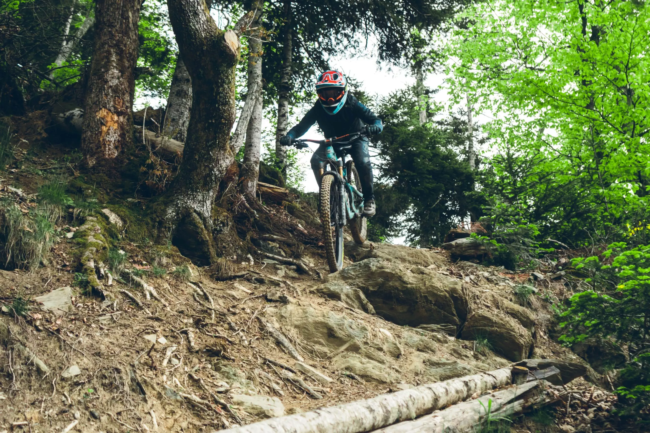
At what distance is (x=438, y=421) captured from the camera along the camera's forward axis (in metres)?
3.73

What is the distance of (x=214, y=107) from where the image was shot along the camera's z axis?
5902 mm

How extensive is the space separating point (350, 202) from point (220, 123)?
92.4 inches

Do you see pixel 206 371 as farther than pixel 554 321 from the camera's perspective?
No

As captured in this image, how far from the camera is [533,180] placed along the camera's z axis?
9508 millimetres

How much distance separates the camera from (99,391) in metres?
3.13

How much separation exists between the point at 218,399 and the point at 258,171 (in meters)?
5.70

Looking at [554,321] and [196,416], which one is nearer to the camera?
[196,416]

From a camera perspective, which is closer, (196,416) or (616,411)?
(196,416)

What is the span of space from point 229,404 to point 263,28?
22.4 ft

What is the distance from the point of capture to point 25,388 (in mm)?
2936

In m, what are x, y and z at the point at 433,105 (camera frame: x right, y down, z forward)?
(4.79, -4.89, 19.91)

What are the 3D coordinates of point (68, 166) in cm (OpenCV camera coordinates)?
(-358, -70, 630)

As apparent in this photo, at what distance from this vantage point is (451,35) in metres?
19.4

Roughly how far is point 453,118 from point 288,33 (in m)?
14.4

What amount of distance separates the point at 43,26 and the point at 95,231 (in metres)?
6.39

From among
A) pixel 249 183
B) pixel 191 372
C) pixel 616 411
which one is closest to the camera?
pixel 191 372

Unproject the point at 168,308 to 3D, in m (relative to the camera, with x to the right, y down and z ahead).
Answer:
(-1.58, 0.93, 4.56)

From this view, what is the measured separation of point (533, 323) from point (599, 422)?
1820mm

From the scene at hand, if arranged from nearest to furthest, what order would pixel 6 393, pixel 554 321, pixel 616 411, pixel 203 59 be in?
pixel 6 393 < pixel 616 411 < pixel 203 59 < pixel 554 321

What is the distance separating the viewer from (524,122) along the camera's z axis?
60.2ft

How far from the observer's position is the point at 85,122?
666 centimetres

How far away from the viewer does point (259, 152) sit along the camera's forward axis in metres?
8.86
